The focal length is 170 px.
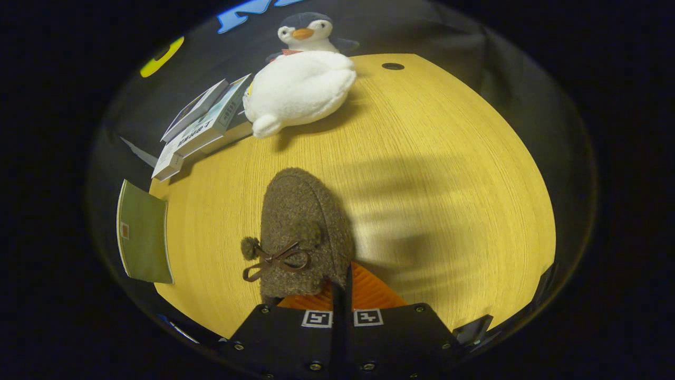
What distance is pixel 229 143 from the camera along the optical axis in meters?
0.292

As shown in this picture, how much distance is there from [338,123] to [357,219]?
0.170 meters

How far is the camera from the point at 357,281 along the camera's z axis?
10.6cm

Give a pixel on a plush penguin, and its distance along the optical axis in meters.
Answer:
(300, 79), 0.164 meters

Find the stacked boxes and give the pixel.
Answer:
(203,124)

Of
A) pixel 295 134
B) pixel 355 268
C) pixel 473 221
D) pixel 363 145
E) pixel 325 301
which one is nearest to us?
pixel 325 301

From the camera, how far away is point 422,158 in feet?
0.653

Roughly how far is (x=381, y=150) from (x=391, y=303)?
0.641 feet

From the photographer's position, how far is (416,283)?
0.499 feet

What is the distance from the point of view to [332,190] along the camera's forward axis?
0.208 metres

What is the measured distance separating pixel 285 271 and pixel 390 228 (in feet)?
0.391

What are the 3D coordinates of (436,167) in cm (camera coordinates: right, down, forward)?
(11.7, -4.3, 19.1)

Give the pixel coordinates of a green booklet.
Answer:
(142,232)

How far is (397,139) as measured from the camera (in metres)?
0.215

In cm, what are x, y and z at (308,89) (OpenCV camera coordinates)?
(-4.2, -15.1, 17.2)

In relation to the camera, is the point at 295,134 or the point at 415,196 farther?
the point at 295,134

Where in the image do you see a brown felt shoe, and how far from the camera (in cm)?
(303, 232), 12.2 cm

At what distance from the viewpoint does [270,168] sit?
0.794 feet

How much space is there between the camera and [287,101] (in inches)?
6.96

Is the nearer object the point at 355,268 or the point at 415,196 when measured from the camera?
the point at 355,268

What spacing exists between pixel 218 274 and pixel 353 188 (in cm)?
26.7

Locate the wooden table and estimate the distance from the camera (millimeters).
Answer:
[448, 174], 185 millimeters
